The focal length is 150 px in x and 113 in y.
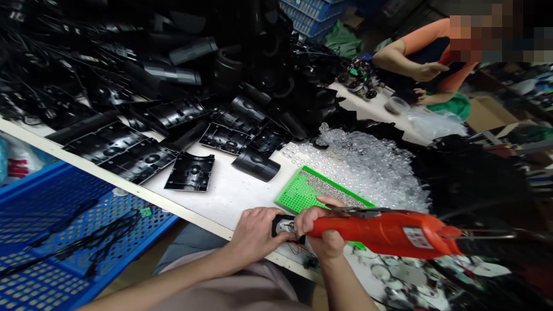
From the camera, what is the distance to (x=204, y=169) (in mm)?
332

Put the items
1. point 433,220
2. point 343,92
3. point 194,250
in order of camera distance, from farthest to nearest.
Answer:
point 343,92
point 194,250
point 433,220

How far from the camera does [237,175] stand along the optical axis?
1.181 feet

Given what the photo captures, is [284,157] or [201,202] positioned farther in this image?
[284,157]

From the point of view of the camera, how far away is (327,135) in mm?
479

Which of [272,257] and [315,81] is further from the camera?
[315,81]

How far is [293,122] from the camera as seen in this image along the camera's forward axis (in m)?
0.43

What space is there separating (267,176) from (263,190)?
49 millimetres

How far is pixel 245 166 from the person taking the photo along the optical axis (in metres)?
0.35

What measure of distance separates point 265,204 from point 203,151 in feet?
0.75

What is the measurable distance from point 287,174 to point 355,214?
0.26 metres

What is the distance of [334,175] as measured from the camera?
462 millimetres

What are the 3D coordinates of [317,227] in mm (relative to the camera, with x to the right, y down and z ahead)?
(57, 133, 203)

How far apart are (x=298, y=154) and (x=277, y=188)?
0.16 metres

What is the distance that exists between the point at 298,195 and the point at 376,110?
0.74 meters

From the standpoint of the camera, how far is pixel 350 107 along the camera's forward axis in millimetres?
768

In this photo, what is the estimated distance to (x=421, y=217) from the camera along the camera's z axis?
121 millimetres

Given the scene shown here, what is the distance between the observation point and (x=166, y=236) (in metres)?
0.60

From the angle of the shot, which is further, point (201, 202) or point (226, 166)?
point (226, 166)

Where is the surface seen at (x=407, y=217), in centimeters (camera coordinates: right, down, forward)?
(10.6, 6.7, 12.5)

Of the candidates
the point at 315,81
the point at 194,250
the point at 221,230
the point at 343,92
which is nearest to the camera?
the point at 221,230

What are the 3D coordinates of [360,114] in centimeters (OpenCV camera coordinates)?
(39.9, -25.6, 76.0)

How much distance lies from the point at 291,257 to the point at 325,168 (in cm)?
31.1
